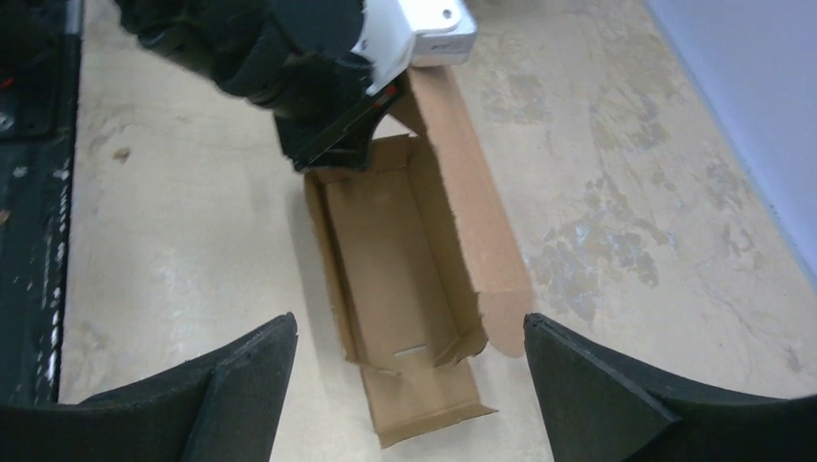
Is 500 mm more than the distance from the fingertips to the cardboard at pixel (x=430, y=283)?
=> yes
